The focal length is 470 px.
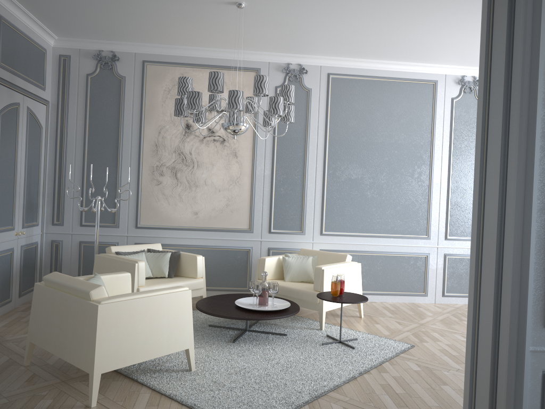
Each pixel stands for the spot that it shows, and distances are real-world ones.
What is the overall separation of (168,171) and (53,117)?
135 cm

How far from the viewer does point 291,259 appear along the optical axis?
15.6 ft

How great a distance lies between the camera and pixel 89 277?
129 inches

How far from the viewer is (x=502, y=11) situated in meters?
1.89

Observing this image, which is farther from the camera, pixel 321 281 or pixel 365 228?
pixel 365 228

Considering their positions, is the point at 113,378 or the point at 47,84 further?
the point at 47,84

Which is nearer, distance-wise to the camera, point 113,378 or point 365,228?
point 113,378

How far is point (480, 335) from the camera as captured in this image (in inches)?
76.4

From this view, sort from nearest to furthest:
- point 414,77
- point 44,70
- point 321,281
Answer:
1. point 321,281
2. point 44,70
3. point 414,77

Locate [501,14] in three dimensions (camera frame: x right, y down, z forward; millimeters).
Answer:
(918, -729, 1896)

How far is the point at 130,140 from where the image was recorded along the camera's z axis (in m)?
5.17

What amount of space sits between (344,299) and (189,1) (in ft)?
8.95

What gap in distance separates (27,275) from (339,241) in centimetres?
329

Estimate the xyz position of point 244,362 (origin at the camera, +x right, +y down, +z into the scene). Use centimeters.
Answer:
(-19, 115, 327)

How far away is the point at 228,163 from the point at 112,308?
111 inches

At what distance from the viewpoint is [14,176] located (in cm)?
433

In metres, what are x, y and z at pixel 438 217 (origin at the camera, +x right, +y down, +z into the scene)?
(1.93, 0.24, 5.48)

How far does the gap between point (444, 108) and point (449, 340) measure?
2.71 metres

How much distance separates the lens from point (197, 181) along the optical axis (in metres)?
5.23

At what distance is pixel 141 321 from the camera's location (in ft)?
9.14

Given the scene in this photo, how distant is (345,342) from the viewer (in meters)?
3.84

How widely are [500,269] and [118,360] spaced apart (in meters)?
2.04

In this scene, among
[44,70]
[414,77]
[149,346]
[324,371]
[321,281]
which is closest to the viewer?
[149,346]
